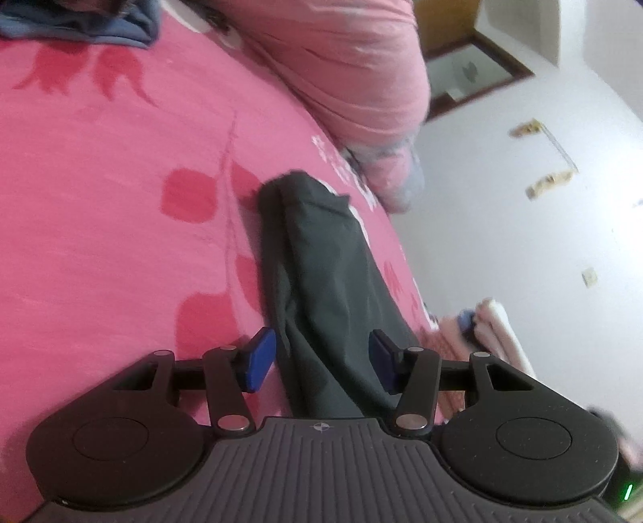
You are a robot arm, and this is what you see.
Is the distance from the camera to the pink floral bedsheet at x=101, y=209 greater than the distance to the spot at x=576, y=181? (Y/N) N
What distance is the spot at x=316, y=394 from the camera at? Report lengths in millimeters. Somewhere near 158 mm.
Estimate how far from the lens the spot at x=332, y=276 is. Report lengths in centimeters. 20 cm, roughly.
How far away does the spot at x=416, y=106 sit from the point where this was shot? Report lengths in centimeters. The camera is 55 cm from the spot at x=416, y=106.
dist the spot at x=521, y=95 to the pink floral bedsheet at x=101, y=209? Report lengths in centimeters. Close to 236 cm.
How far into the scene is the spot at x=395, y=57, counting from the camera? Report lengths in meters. Estimated at 0.39 m.
